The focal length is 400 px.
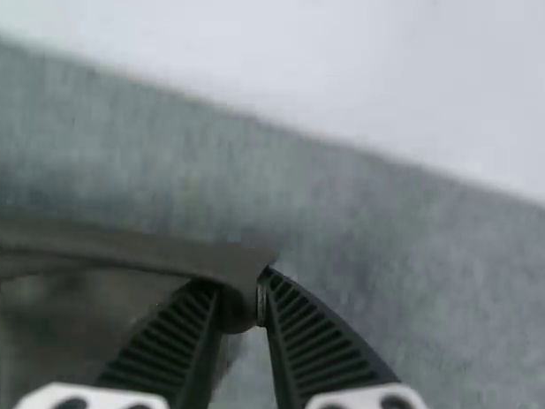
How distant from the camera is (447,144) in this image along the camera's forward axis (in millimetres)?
306

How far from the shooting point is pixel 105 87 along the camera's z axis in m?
0.28

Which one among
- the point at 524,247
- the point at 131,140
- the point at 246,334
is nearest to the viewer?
the point at 246,334

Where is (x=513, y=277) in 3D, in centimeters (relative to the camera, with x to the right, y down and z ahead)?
(17.9, 5.5, 29.5)

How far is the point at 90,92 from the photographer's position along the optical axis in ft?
0.91

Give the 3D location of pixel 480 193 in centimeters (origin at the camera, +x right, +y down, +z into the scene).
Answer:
(16.7, -0.9, 31.9)

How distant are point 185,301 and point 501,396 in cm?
24.9

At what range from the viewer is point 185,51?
0.893 feet

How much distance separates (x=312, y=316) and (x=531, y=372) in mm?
250

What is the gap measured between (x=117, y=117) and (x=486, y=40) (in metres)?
0.23

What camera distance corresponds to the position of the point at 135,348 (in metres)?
0.09

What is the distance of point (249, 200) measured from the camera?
27.1 cm

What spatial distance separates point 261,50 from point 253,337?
180 millimetres

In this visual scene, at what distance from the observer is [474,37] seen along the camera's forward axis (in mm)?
227

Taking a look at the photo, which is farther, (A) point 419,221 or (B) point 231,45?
(A) point 419,221

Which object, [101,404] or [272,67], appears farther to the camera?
[272,67]

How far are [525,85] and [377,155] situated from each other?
105 mm

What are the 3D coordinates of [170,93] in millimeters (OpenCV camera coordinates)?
(-74, -81, 290)

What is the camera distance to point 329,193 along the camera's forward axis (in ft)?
0.94

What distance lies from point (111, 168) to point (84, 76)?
2.92 inches

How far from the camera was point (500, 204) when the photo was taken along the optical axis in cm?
31.9

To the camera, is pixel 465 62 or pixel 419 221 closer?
pixel 465 62

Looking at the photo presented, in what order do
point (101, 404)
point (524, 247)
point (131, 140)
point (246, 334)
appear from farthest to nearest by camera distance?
1. point (524, 247)
2. point (131, 140)
3. point (246, 334)
4. point (101, 404)
